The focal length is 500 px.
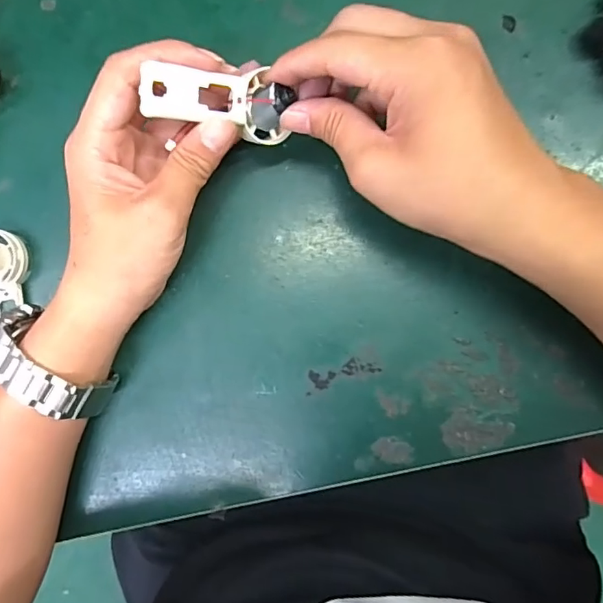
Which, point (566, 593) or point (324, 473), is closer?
point (324, 473)

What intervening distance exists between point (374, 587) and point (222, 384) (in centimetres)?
16.7

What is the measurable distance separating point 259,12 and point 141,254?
0.605 feet

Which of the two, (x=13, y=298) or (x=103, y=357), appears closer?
(x=103, y=357)

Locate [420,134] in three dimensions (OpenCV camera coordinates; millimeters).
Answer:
(49, -71, 217)

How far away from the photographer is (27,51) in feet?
1.051

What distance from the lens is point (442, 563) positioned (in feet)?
1.287

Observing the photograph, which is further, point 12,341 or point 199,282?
point 199,282

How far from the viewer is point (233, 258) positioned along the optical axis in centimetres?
31.7

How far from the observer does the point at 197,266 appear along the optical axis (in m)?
0.319

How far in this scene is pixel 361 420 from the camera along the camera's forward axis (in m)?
0.318

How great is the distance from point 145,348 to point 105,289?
82mm

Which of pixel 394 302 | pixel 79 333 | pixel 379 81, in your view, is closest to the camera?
pixel 379 81

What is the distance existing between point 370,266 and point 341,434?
0.345 ft

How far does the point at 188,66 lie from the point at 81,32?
0.144 meters

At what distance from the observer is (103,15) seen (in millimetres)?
315

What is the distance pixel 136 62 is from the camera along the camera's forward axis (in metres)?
0.223

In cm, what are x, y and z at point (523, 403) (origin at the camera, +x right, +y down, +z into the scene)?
(12.9, 6.0, 31.7)

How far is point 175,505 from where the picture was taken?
320 mm

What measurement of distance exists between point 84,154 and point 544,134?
262 millimetres

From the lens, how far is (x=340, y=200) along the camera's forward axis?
31.3 centimetres

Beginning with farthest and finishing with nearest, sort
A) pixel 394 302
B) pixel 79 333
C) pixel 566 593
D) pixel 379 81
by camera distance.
pixel 566 593, pixel 394 302, pixel 79 333, pixel 379 81

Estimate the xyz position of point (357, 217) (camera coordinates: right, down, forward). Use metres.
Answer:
(0.033, -0.052, 0.314)
